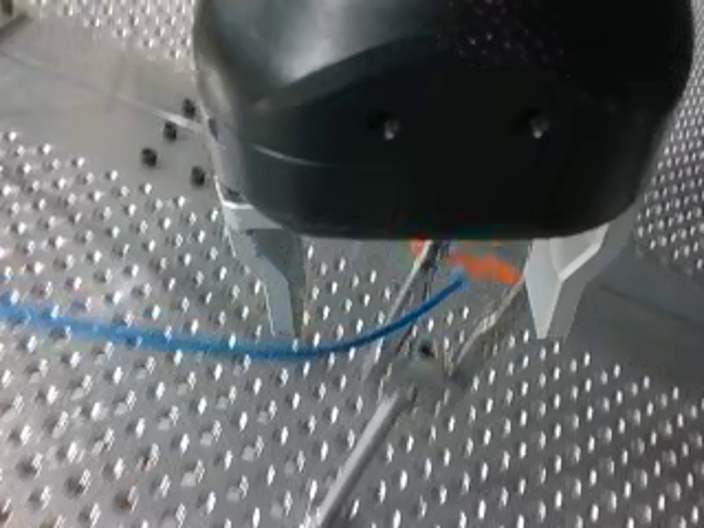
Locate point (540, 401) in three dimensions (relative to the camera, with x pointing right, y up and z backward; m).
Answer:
(0.104, -0.076, -0.367)

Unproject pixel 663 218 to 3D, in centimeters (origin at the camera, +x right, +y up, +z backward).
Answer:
(25.0, 3.6, -53.4)

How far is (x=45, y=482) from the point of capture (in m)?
0.266

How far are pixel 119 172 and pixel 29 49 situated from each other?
125 mm

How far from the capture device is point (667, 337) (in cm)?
43.7

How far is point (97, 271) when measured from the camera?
0.343m

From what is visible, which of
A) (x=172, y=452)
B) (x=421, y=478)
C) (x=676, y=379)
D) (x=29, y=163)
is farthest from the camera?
(x=676, y=379)

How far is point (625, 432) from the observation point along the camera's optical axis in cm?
36.9

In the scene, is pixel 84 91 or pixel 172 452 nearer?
pixel 172 452

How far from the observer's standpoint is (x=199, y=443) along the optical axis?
29.4 centimetres

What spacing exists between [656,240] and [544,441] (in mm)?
236

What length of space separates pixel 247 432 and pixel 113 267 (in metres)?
0.115

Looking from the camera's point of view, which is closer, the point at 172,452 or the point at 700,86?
the point at 172,452

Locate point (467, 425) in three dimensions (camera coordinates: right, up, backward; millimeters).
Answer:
(60, -84, -342)

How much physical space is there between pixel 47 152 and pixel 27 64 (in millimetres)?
85

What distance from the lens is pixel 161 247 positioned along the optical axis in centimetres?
36.6

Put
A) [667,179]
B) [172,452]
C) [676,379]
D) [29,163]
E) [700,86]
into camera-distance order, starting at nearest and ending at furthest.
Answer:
1. [172,452]
2. [29,163]
3. [676,379]
4. [667,179]
5. [700,86]

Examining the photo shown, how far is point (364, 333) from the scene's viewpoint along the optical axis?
0.366 meters

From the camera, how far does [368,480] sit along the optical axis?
30.4 centimetres

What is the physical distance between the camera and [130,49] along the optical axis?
0.481 meters

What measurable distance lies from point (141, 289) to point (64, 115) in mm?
142

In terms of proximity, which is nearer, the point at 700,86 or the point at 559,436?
the point at 559,436

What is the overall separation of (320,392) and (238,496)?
66mm
